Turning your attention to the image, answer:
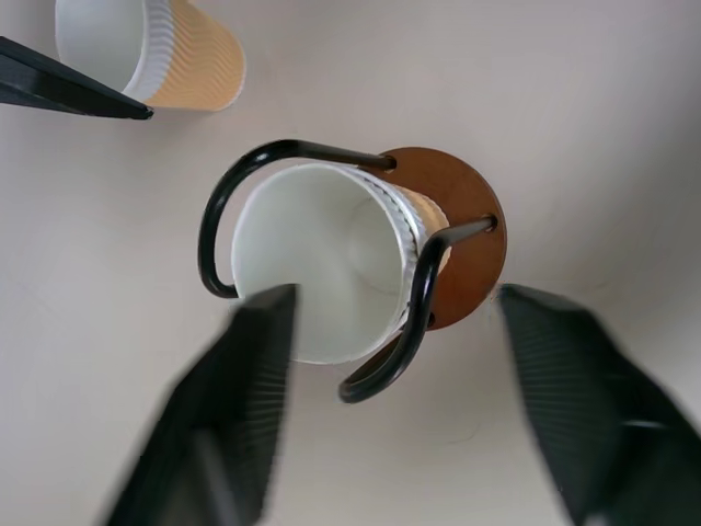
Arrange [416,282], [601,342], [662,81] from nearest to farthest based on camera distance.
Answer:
[601,342], [416,282], [662,81]

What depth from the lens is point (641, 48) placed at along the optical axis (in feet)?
0.64

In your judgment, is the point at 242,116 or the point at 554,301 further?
the point at 242,116

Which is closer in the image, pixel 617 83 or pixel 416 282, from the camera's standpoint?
pixel 416 282

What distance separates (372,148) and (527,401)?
188mm

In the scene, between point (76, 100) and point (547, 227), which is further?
point (547, 227)

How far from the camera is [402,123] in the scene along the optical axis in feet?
0.80

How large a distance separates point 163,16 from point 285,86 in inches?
3.08

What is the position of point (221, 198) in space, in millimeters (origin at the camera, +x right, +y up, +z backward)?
(-46, 24, -155)

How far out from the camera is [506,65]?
0.22 metres

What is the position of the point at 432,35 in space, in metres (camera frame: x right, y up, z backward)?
(0.043, 0.122, -0.228)

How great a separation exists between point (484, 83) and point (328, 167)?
12.5 centimetres

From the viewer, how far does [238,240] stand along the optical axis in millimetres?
159

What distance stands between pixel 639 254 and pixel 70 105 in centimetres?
24.5

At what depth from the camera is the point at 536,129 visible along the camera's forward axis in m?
0.22

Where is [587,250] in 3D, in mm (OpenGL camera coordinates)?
(121, 7, -219)

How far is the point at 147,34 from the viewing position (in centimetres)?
20.4

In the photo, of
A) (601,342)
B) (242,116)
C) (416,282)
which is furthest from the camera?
(242,116)

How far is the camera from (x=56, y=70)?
12.5cm

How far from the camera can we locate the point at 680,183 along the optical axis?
19.9 cm

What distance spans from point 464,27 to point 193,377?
0.22 meters

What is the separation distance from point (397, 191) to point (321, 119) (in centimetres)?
12.4

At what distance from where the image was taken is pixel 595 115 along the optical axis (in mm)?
207
